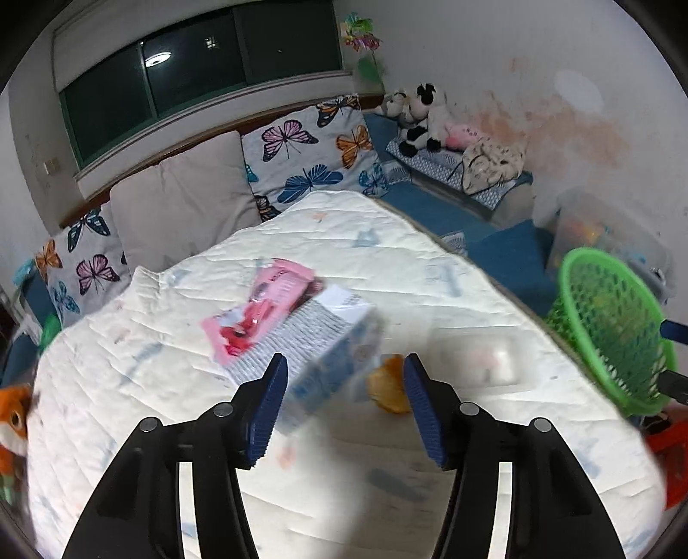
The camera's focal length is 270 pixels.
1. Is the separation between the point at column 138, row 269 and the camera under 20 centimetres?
no
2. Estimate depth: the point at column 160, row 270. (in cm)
81.9 centimetres
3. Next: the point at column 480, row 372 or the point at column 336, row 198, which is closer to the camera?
the point at column 480, row 372
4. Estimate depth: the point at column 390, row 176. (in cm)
120.1 centimetres
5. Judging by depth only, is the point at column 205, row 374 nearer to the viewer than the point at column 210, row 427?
no
